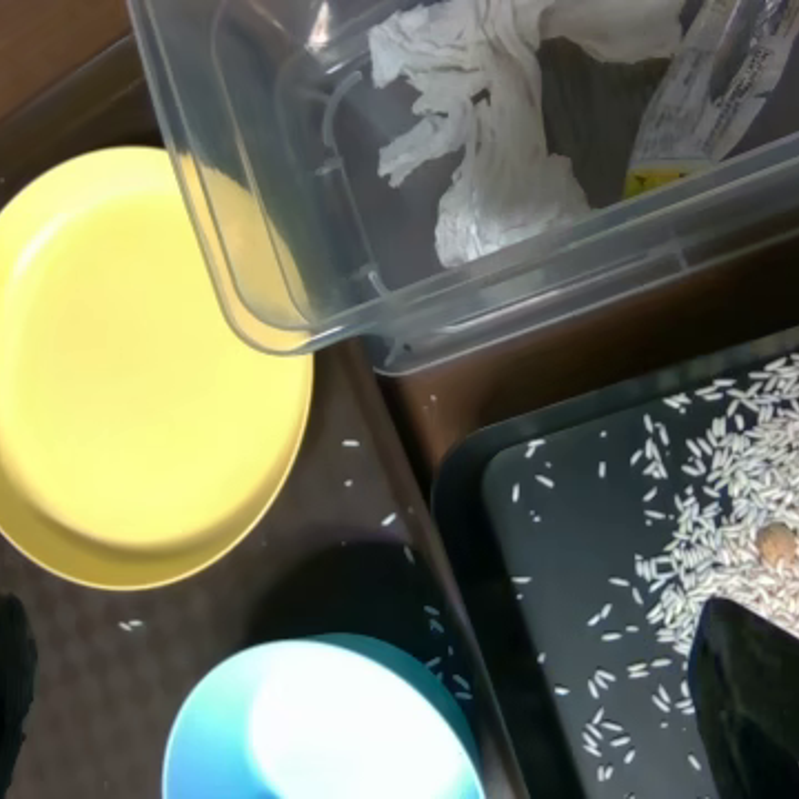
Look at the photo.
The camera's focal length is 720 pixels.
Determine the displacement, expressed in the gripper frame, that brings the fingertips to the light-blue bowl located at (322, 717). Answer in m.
It's 0.013 m to the left, 0.165 m down and 0.136 m forward.
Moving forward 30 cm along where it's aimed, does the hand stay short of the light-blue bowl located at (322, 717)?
no
